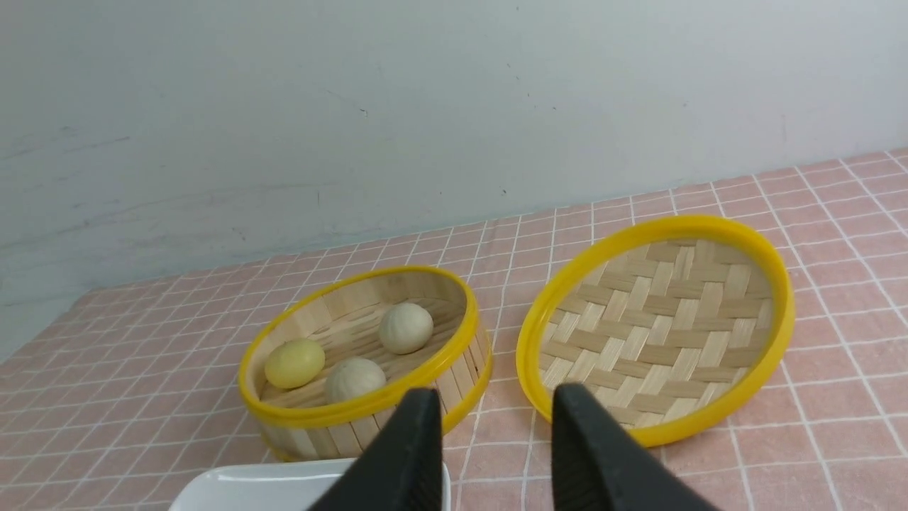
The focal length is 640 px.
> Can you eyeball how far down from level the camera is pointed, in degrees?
25
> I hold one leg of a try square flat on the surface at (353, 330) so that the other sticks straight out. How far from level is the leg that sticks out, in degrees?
87
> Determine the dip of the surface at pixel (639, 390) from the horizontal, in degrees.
10
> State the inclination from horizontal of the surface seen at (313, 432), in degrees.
90
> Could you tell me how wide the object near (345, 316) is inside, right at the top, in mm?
219
